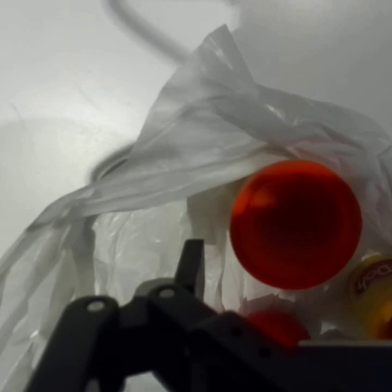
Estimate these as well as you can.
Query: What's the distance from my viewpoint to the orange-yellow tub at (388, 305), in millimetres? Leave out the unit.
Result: 174
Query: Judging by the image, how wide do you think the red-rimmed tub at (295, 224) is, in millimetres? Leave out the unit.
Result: 51
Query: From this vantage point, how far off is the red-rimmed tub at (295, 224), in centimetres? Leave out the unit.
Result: 15.9
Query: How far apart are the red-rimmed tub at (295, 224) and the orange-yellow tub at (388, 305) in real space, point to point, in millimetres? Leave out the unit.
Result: 58
